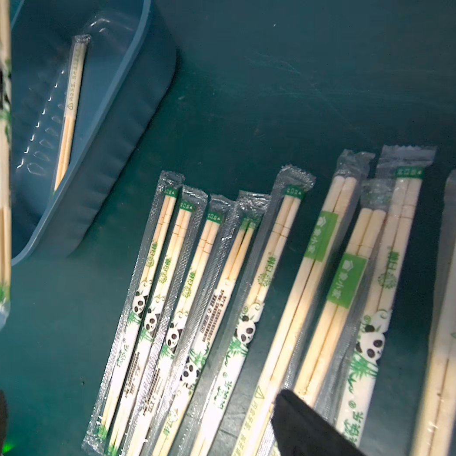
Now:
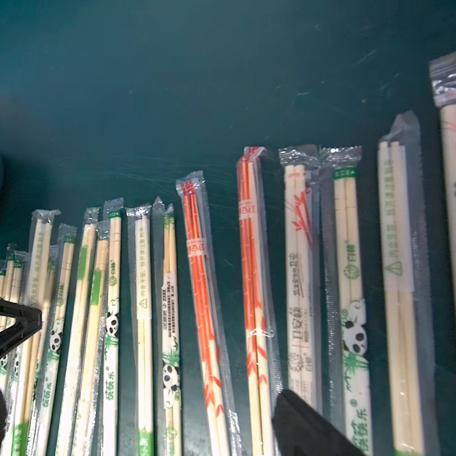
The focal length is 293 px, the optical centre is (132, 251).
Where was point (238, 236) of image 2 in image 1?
out of view
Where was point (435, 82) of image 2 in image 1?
out of view
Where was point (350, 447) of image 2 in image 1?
on the gripper
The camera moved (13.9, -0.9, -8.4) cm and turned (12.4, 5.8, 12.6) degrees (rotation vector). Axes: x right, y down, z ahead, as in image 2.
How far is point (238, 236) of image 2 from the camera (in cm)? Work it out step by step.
In image 1: out of view, so can't triangulate
Estimated depth ≈ 20.5 cm
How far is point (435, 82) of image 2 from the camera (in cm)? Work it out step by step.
In image 1: out of view, so can't triangulate
Estimated depth ≈ 16.3 cm
